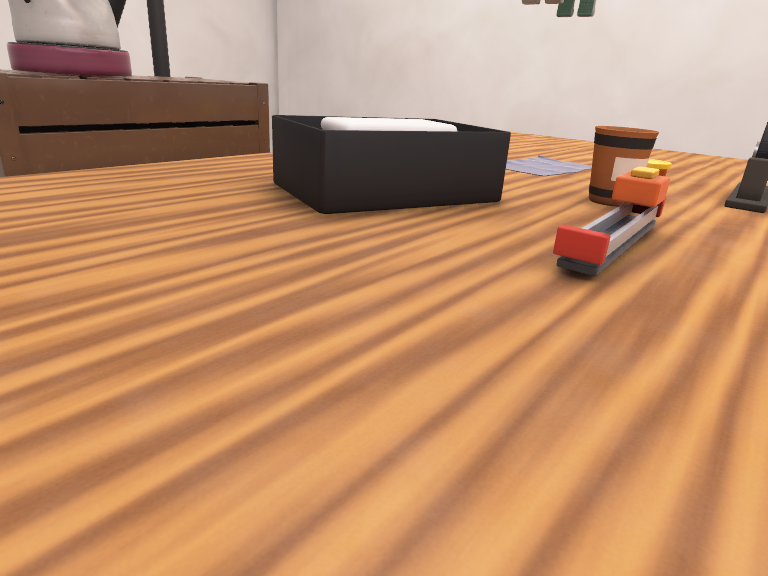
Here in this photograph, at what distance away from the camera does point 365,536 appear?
0.172 m

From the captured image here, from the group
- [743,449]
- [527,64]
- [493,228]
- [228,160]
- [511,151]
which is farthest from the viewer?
[527,64]

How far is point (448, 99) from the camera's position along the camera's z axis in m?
2.661

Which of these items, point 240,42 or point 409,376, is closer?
point 409,376

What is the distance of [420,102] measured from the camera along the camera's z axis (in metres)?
2.766

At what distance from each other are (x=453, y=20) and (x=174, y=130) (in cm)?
204.8

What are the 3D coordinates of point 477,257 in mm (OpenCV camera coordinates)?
(84, -27, 455)

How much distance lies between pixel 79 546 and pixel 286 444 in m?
0.077

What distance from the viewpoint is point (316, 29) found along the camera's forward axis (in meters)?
3.061

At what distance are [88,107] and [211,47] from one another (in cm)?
251.3

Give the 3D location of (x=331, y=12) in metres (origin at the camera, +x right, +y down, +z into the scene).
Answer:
(-0.307, -1.609, 2.962)

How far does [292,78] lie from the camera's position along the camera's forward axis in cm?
328.5

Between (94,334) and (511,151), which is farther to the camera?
(511,151)

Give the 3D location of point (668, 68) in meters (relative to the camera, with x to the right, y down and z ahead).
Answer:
(1.146, -0.884, 2.043)

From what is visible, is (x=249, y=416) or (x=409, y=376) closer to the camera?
(x=249, y=416)

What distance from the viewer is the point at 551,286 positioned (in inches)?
15.73

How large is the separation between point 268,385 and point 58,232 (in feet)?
1.050

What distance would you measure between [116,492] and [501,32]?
104.23 inches

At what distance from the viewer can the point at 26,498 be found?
0.178 metres

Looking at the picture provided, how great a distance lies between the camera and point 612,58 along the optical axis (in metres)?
2.153

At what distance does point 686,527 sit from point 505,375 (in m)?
0.107

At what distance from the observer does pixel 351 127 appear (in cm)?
58.6

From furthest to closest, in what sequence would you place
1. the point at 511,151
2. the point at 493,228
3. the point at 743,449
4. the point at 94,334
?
the point at 511,151 → the point at 493,228 → the point at 94,334 → the point at 743,449
